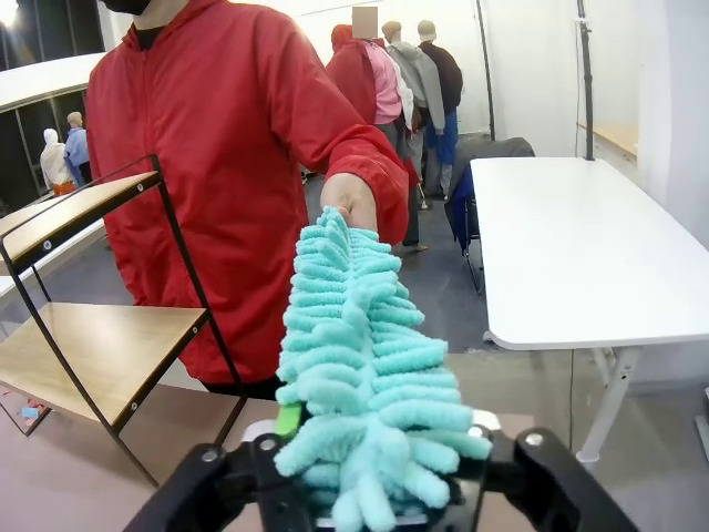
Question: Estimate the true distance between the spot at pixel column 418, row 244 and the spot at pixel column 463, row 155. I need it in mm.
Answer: About 789 mm, straight-line.

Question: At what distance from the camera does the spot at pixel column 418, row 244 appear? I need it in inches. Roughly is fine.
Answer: Somewhere near 109 in.

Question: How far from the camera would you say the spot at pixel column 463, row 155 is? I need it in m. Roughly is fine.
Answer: Its depth is about 2.15 m.

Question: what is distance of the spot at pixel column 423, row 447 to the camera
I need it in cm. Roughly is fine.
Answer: It's 9 cm away.

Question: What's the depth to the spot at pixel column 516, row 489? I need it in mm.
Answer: The spot at pixel column 516, row 489 sits about 89 mm away.

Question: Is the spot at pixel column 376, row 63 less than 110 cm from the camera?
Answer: nope

